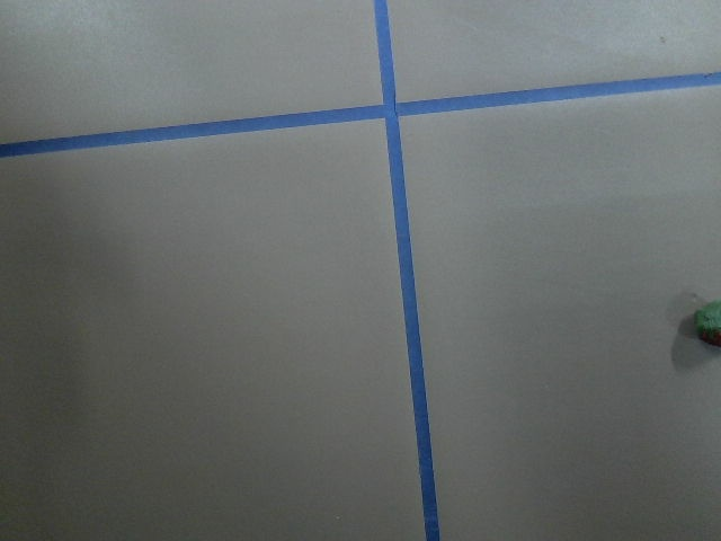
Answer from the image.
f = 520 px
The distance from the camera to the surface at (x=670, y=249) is 38 centimetres.
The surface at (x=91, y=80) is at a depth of 39 centimetres.
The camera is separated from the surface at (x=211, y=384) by 38 centimetres.
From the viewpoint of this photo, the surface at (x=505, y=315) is 38 centimetres away.
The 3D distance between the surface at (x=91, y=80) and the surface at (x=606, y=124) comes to 38 centimetres.
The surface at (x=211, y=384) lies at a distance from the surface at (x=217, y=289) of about 7 centimetres.
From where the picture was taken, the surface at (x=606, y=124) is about 38 centimetres away.
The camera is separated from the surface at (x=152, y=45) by 39 centimetres.
